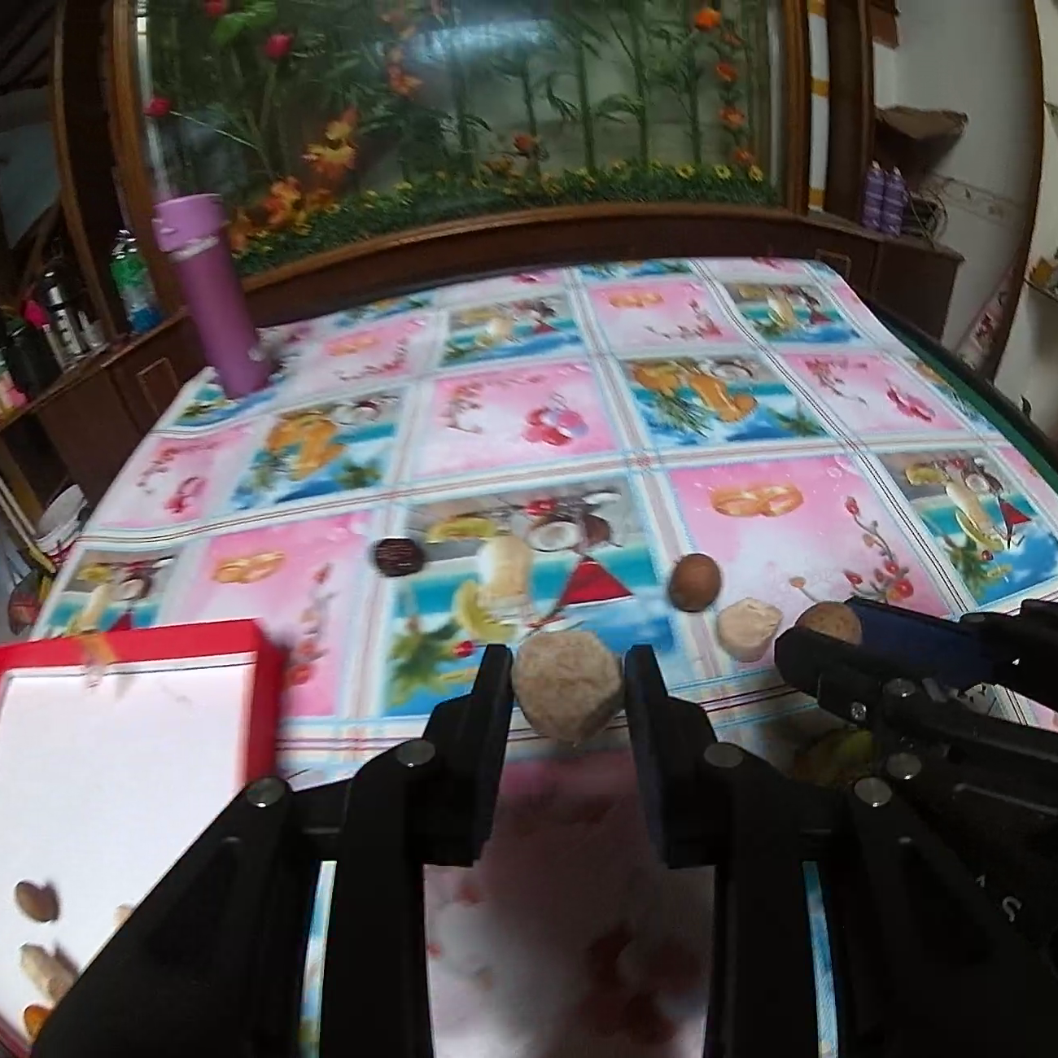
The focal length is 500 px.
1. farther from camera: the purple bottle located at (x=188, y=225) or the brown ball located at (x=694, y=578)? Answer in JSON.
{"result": "purple bottle"}
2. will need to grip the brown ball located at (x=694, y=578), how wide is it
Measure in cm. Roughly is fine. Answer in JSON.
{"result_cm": 2}
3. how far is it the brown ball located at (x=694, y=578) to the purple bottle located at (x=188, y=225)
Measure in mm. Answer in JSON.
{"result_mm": 493}
